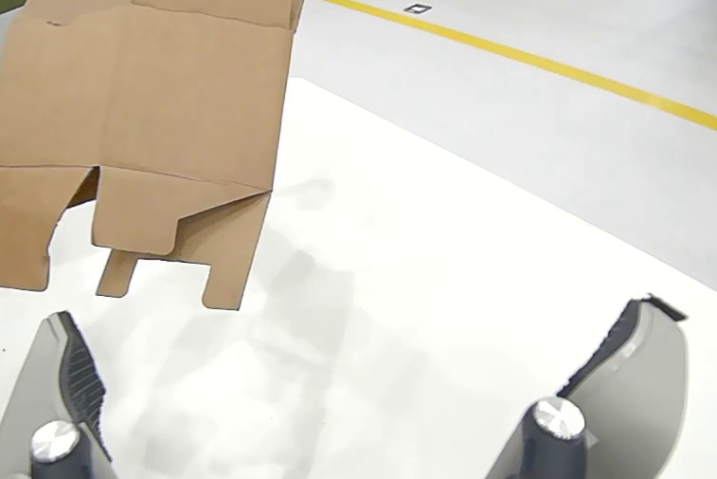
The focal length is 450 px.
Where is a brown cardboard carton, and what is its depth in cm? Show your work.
Location: (141, 99)
Endpoints: (1, 64), (280, 118)
Size in pixels = √((280 − 1)² + (118 − 64)²) = 284 px
Real size ≈ 13.9 cm
Distance = focal length × real size ÷ size in pixels = 450 × 13.9 ÷ 284 = 22.0 cm
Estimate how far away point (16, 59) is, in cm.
21.3
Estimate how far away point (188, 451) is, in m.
0.364
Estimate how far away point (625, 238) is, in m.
1.220
